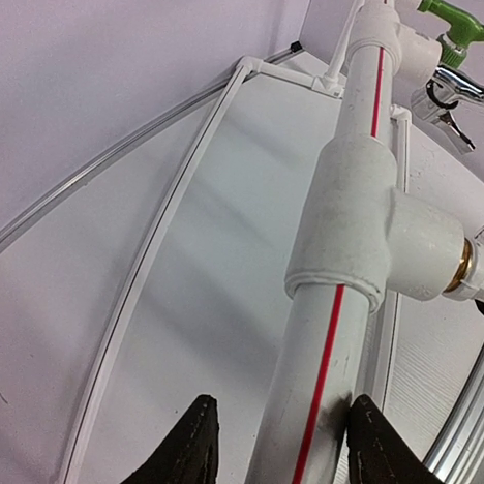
finger alignment to the glossy green plastic tap at pixel 466,31: right by 18.7 cm, up by 14.7 cm
gripper advance to level with the glossy green plastic tap at pixel 466,31: 29.6 cm
